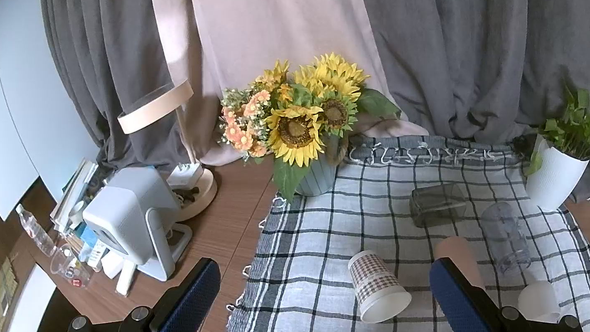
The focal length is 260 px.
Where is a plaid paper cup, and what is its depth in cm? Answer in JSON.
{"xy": [381, 296], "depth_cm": 29.7}
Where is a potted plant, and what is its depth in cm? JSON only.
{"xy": [301, 117], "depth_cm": 35.5}
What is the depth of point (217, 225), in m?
0.524
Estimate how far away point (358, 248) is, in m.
0.435
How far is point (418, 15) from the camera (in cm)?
37.8
